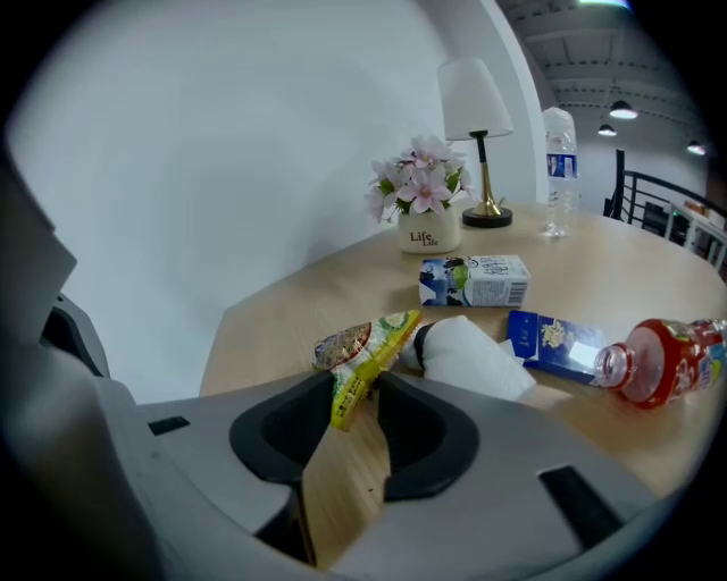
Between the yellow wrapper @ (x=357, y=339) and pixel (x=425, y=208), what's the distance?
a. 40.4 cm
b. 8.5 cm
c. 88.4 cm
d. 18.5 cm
d. 18.5 cm
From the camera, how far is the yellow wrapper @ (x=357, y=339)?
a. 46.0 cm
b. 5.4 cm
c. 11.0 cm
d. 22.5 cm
c. 11.0 cm
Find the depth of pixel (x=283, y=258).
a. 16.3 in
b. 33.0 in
a. 16.3 in
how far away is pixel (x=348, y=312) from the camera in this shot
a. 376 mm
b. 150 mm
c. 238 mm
c. 238 mm
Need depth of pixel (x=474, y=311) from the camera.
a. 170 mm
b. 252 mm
a. 170 mm
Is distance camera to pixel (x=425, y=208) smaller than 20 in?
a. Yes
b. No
a. Yes
